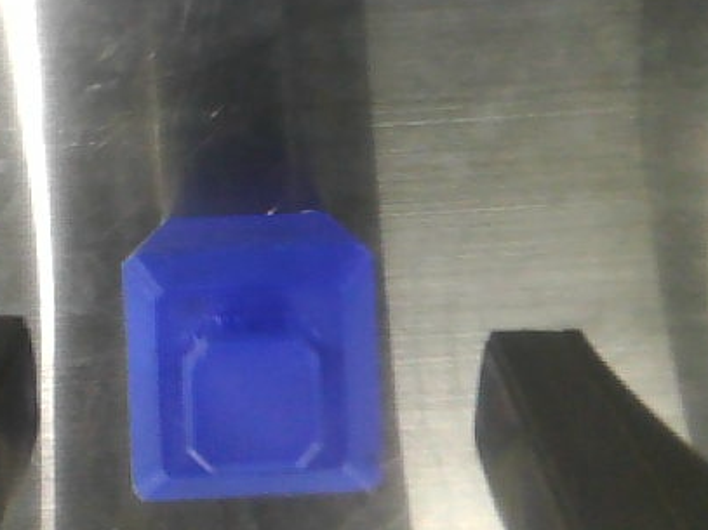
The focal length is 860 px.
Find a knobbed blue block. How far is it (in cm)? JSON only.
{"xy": [251, 310], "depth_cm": 14.7}
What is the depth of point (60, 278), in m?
0.217
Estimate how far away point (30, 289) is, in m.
0.218
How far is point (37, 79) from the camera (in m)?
0.215
